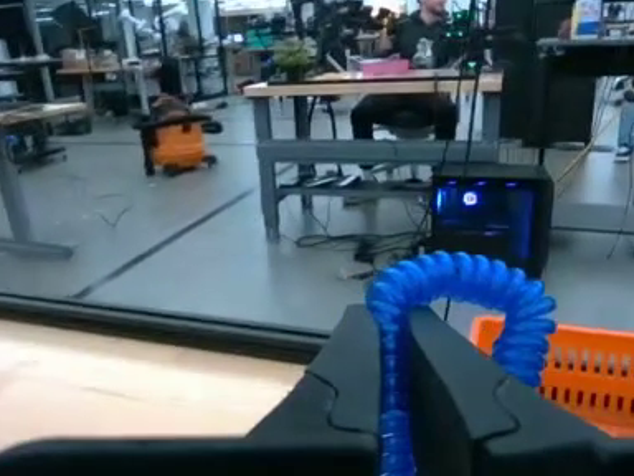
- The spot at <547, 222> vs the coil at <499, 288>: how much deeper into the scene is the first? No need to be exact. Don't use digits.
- two hundred thirteen centimetres
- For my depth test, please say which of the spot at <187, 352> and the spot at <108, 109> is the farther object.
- the spot at <108, 109>
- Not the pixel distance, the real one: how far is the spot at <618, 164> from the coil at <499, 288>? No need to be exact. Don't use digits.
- four hundred twenty-nine centimetres
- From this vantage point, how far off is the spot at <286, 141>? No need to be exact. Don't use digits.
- two hundred eighty centimetres
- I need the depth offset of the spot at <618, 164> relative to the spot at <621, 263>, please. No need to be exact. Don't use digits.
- one hundred twenty-six centimetres
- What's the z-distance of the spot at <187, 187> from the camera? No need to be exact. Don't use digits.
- three hundred ninety-eight centimetres
